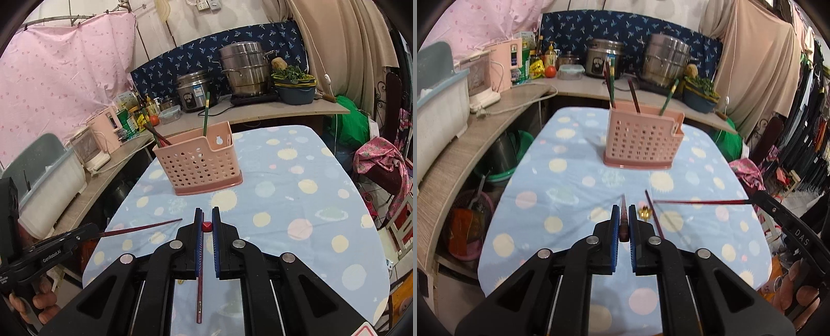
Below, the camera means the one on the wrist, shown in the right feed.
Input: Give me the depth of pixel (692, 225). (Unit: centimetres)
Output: I'd estimate 30.5 centimetres.
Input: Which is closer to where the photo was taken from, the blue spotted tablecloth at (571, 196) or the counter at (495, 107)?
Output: The blue spotted tablecloth, it seems.
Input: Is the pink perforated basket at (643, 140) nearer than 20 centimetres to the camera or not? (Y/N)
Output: N.
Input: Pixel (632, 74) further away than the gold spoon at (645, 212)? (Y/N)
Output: Y.
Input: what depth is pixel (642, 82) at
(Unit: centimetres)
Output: I'd say 83.4 centimetres.
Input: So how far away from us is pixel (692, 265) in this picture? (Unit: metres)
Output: Roughly 0.059 metres from the viewpoint.
